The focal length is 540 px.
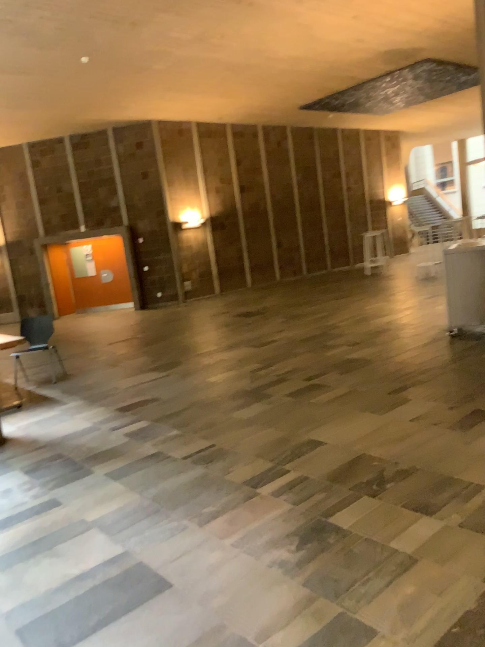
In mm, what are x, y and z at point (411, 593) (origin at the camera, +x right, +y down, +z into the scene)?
(653, 1056, 2078)

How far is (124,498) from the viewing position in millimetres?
3219

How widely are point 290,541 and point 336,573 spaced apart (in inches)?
12.8

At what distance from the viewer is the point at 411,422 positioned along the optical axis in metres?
3.81

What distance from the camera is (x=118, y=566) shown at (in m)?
2.52

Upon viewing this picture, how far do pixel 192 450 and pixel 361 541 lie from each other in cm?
165

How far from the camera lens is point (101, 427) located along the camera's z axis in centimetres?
452

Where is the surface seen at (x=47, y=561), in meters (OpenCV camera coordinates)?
(-0.97, 1.19, 2.65)

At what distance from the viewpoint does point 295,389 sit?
16.0 ft

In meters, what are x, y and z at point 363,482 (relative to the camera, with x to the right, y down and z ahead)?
(0.68, 0.91, 3.01)

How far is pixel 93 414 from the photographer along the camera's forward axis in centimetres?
488

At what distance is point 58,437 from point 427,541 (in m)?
3.07

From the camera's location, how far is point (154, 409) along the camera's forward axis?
486 cm

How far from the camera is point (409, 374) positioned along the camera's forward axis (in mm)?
4891

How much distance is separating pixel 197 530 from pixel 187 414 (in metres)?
1.92

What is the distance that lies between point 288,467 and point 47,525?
1.43 meters

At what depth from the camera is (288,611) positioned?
2.06 m
